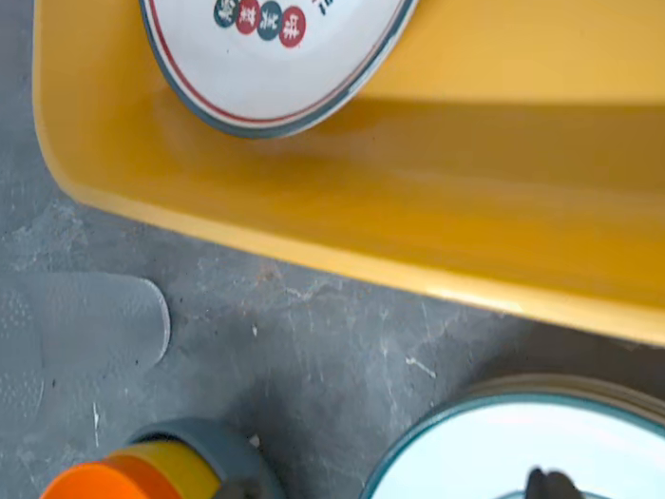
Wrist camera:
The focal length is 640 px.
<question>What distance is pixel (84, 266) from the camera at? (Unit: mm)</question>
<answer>450 millimeters</answer>
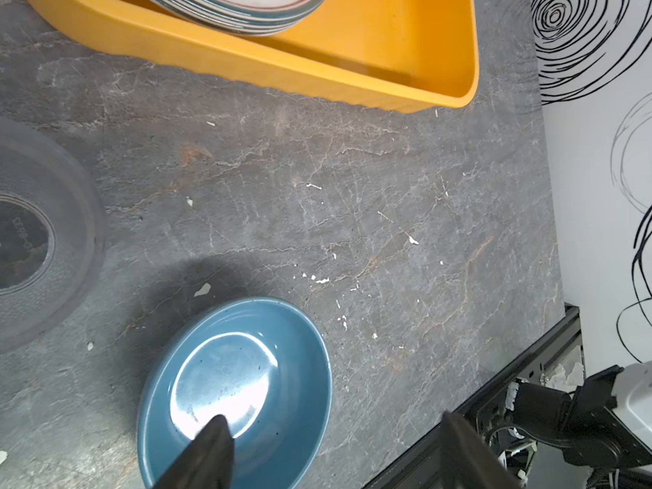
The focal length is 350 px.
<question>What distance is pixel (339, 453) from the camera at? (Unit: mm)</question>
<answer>300 millimeters</answer>
